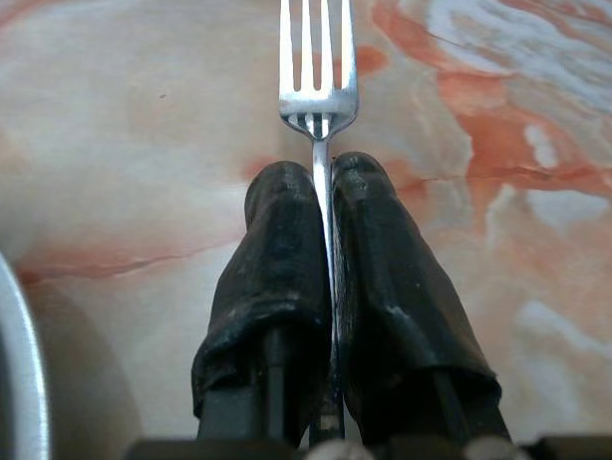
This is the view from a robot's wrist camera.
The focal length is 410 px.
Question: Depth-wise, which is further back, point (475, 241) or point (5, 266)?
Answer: point (475, 241)

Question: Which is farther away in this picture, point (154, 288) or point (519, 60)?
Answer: point (519, 60)

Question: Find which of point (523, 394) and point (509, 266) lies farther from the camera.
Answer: point (509, 266)

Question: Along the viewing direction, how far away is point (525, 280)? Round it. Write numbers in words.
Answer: thirteen centimetres

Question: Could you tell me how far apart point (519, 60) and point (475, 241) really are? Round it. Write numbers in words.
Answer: thirteen centimetres

